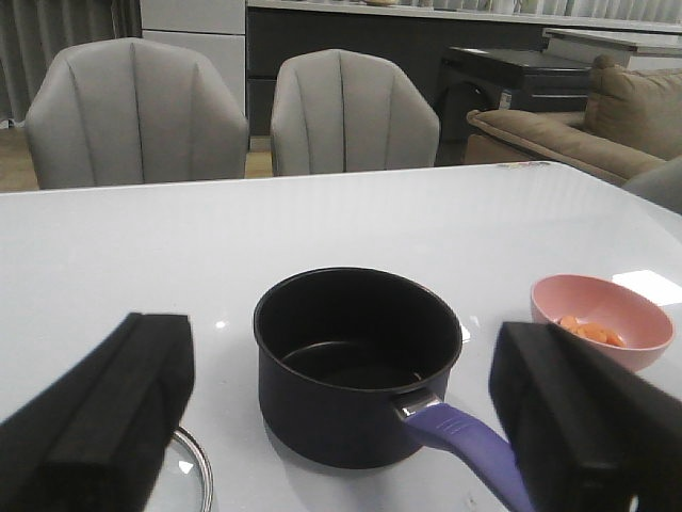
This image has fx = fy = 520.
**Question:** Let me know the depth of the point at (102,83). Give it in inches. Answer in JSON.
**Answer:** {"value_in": 47.9}

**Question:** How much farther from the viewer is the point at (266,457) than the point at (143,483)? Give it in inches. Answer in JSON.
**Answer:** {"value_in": 12.8}

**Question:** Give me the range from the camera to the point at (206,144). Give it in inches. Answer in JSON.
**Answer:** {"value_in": 50.5}

